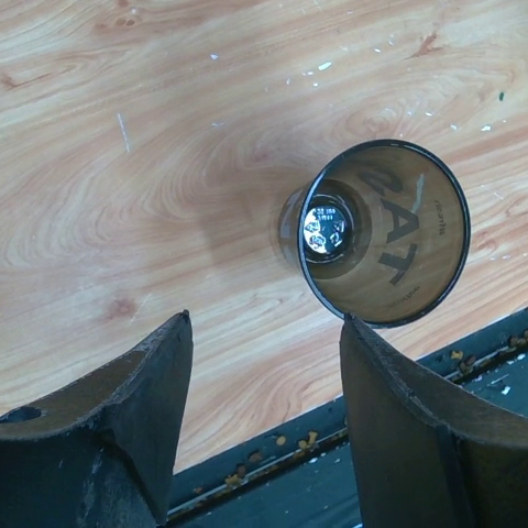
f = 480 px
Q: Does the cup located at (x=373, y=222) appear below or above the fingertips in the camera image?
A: above
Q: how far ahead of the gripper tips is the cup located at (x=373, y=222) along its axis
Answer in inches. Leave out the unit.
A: 5.1
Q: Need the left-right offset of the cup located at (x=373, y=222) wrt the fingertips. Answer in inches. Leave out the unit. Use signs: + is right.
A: +2.6
